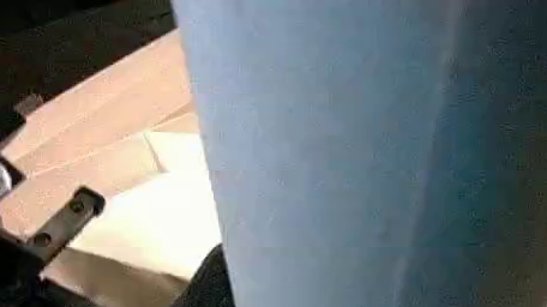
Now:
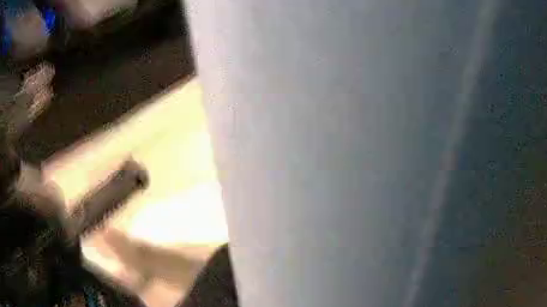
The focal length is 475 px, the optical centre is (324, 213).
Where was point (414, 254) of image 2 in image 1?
moved
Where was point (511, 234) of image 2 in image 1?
on the gripper
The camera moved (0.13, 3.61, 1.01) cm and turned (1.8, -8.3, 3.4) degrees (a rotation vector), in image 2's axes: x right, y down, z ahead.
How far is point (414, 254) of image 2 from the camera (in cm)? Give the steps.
In image 1: it moved, so can't triangulate
Depth by eye ≈ 4.9 cm
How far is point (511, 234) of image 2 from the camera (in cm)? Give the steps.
In image 1: it moves with the camera, so can't triangulate
Depth by eye ≈ 4.8 cm
